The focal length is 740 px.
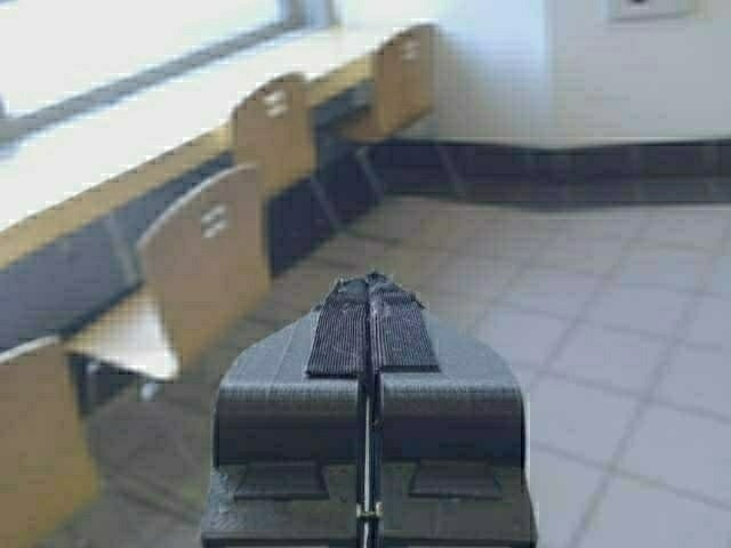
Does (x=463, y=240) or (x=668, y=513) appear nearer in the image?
(x=668, y=513)

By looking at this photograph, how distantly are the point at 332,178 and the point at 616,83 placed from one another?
1172 mm

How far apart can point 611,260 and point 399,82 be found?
0.961 meters

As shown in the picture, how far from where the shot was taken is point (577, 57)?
2.878 m

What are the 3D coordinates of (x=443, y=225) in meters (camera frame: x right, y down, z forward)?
(0.173, -0.121, 2.858)

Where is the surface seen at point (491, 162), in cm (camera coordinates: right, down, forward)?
(40.1, -40.8, 320.6)

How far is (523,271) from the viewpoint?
247.4 centimetres

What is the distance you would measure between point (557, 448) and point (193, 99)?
60.63 inches

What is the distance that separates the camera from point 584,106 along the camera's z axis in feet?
9.717

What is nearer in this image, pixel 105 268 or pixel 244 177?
pixel 244 177

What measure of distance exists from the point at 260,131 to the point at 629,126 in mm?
1550

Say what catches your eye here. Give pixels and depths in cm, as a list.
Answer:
- table (138, 147): 202.2 cm

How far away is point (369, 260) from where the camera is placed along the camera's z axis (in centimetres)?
270.1

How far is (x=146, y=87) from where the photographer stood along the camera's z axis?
8.301 feet

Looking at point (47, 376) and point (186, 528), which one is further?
point (186, 528)

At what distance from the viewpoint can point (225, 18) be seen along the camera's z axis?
9.199 feet

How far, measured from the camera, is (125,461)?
75.88 inches

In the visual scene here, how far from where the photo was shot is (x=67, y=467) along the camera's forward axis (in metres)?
1.190
